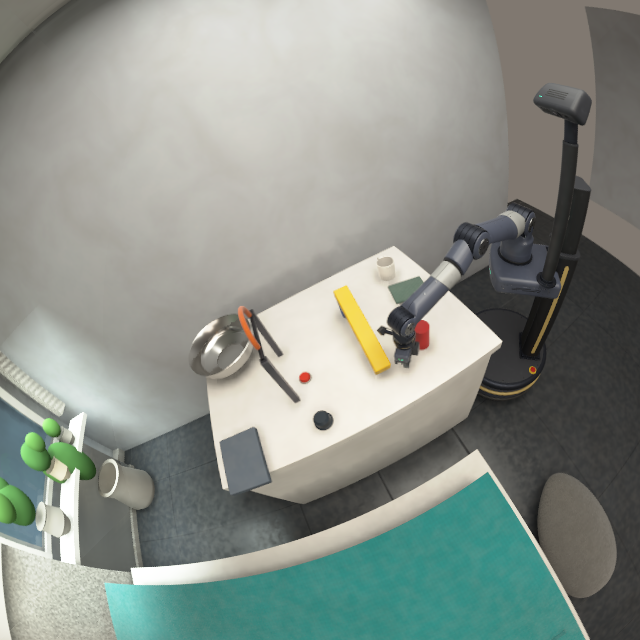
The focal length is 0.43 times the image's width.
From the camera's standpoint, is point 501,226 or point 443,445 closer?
point 501,226

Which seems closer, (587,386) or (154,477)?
(587,386)

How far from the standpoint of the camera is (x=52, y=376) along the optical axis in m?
1.247

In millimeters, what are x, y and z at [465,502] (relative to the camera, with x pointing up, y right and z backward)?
(-601, 479, -682)

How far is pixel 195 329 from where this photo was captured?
1506 millimetres

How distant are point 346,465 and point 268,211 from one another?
1.227 meters

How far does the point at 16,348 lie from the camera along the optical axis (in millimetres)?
1007

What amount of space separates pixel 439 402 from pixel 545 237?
96.66 inches

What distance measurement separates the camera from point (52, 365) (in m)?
1.207

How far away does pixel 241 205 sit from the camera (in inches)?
46.34

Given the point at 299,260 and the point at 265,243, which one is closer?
the point at 265,243

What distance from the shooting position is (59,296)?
40.11 inches

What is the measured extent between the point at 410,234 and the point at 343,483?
1.525 m

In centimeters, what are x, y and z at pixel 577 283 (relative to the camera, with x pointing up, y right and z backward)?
(31.8, 224.1, -164.9)

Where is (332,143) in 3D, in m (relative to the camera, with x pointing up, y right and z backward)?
(0.836, 0.059, -1.124)

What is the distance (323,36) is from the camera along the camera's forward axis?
2.472 ft

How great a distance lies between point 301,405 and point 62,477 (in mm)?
1714

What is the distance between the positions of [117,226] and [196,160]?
478 mm

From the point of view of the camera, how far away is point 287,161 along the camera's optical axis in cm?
111.7

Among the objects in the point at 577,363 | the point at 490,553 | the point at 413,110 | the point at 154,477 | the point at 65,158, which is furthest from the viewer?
the point at 154,477

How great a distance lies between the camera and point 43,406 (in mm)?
1332

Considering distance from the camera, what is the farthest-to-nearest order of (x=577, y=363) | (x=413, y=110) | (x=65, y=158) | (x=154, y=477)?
1. (x=154, y=477)
2. (x=577, y=363)
3. (x=413, y=110)
4. (x=65, y=158)

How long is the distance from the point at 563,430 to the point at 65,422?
3.626m
